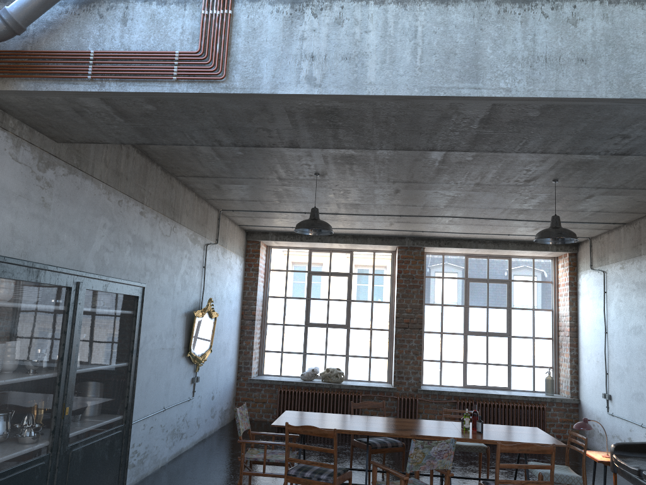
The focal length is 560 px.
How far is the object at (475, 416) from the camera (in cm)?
642.0
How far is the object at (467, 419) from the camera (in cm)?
638.4
